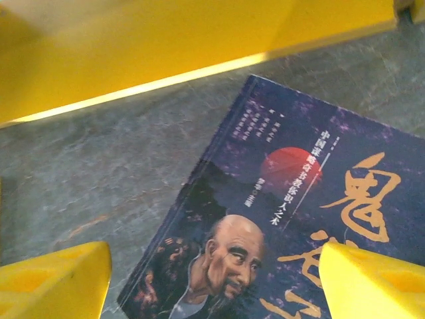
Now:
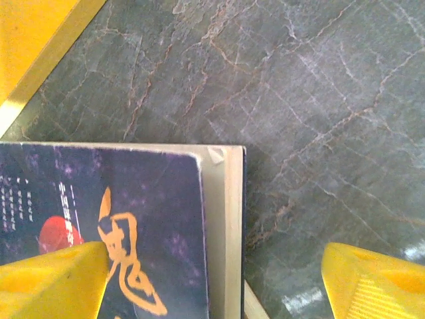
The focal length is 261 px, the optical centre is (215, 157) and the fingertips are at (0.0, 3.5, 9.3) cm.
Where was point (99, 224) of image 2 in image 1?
[350, 170]
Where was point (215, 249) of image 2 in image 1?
out of view
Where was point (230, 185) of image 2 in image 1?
out of view
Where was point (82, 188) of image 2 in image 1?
[351, 143]
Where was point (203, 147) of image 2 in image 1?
out of view
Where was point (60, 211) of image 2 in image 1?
[309, 147]
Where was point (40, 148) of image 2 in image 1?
[320, 103]
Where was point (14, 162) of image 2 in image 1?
[276, 99]
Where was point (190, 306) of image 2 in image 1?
[422, 244]
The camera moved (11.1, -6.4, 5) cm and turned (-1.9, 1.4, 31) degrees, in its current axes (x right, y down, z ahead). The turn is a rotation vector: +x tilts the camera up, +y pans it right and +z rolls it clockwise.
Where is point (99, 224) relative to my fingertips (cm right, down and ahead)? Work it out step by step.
Same point in image 1: (350, 170)
Lens distortion: small
Without the rotation = (350, 170) rotated by (1.9, -1.4, -31) degrees = (328, 93)
Shift in x = 328 - 99 = 229 px
Pixels from centre = 328 - 215 = 113 px
Depth = (focal length * move right - pixels from centre * move ahead) / shift = (261 * 11.1 - 113 * 5) / 229 = (2897.1 - 565) / 229 = 2332.1 / 229 = 10.2 cm
Right of the camera = (x - centre x) * depth / focal length = (99 - 215) * 10.2 / 261 = -4.5 cm
Down from the camera = (y - centre y) * depth / focal length = (224 - 157) * 10.2 / 261 = 2.6 cm
From the fingertips = (right, down, depth) - fingertips = (-4.5, 2.6, 10.2) - (0.0, 3.5, 9.3) = (-4.5, -0.9, 0.9) cm
Would the fingertips close on that exact spot? maybe
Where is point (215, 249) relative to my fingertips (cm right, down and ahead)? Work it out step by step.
Same point in image 1: out of view, so can't triangulate
Depth by eye ≈ 8.3 cm
Right of the camera = (x - centre x) * depth / focal length = (215 - 215) * 8.3 / 261 = 0.0 cm
Down from the camera = (y - centre y) * depth / focal length = (249 - 157) * 8.3 / 261 = 2.9 cm
From the fingertips = (right, down, depth) - fingertips = (0.0, 2.9, 8.3) - (0.0, 3.5, 9.3) = (0.0, -0.6, -1.0) cm
Would the fingertips close on that exact spot? yes
